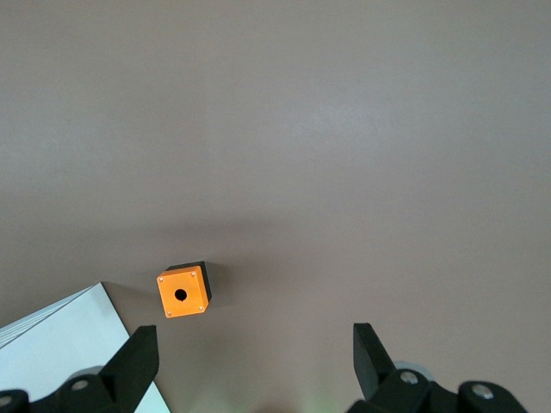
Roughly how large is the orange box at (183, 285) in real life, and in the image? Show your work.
Physical size ≈ 8.9 cm
Edges: (179, 265), (189, 314)
Size in pixels = √((189 − 179)² + (314 − 265)²) = 50 px
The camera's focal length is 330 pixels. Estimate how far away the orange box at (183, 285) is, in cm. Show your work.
Depth = focal length × physical size / size in pixels = 330 × 8.9 / 50 = 58.7 cm
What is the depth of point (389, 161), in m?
0.604
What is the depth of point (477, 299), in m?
0.637
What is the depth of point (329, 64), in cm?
58.2
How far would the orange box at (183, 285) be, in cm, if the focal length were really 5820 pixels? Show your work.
Depth = focal length × physical size / size in pixels = 5820 × 8.9 / 50 = 1036.0 cm
